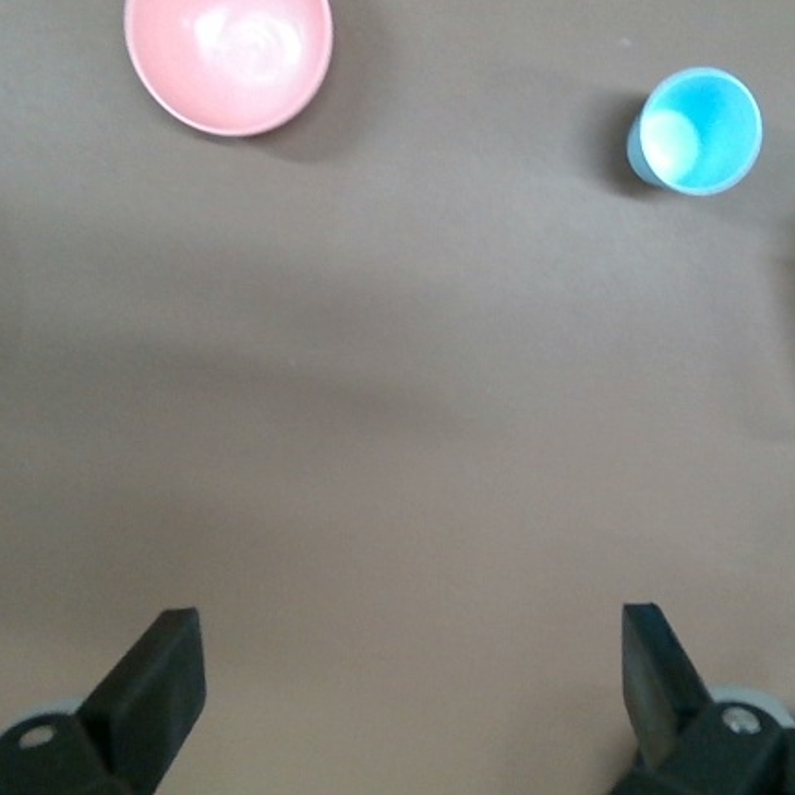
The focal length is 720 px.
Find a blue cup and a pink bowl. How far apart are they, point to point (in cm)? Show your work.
Blue cup: pixel (692, 144), depth ≈ 52.4 cm
Pink bowl: pixel (229, 34), depth ≈ 50.4 cm
Difference in the image plane ≈ 34.3 cm
Depth difference = 52.4 − 50.4 = 2.0 cm
Total distance = √(difference in the image plane² + depth difference²) = √(34.3² + 2.0²) = 34.4 cm
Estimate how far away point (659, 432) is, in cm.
56.5
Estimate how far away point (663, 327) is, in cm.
55.2
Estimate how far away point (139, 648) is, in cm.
13.0
